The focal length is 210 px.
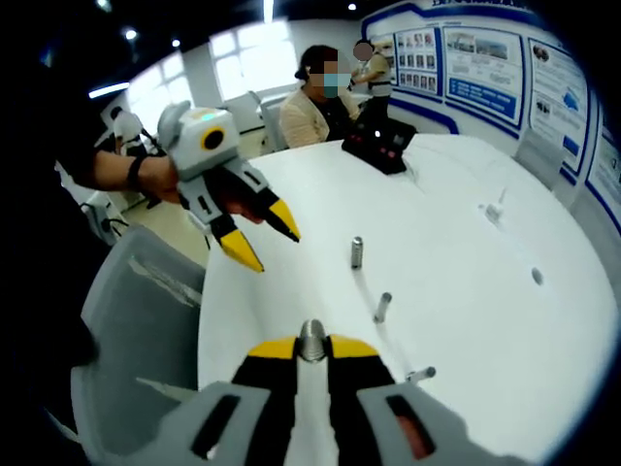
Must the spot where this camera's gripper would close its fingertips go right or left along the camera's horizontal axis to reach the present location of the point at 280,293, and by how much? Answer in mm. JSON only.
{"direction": "left", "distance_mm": 50}

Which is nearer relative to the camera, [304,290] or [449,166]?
[304,290]

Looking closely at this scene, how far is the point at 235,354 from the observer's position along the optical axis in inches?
8.62

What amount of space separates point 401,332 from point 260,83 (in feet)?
14.877

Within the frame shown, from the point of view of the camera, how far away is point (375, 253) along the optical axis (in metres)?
0.306

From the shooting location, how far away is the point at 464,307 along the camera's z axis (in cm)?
21.6

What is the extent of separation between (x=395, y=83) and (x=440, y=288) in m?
3.815

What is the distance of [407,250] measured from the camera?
300mm

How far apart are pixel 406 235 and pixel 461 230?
0.121 meters

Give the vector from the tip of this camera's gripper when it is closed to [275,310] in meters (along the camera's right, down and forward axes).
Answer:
(-0.056, 0.032, 0.136)

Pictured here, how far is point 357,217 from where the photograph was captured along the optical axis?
367mm

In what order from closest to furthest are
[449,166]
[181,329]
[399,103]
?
[181,329], [449,166], [399,103]

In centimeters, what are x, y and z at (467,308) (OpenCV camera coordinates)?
(21.4, 9.4, 21.4)

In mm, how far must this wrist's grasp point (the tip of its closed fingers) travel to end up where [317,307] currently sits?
134

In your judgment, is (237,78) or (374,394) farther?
(237,78)

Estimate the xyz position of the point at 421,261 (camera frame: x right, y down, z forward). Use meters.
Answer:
(0.166, 0.032, 0.282)

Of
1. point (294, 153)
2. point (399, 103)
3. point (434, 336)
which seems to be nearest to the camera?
point (434, 336)

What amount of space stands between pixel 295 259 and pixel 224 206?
14.0cm

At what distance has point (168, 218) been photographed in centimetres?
206.1

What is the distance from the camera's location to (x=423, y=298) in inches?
9.47

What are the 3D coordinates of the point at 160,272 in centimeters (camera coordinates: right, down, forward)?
(-24.6, 5.1, 25.7)

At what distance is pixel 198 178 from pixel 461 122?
2770 millimetres

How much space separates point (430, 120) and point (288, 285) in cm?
314.7

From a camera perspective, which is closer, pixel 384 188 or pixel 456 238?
pixel 456 238

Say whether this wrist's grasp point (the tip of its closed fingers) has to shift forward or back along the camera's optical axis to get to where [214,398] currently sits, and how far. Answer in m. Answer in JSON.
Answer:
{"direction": "back", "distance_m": 0.081}

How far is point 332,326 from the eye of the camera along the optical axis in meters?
0.236

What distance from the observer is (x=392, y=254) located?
0.299 meters
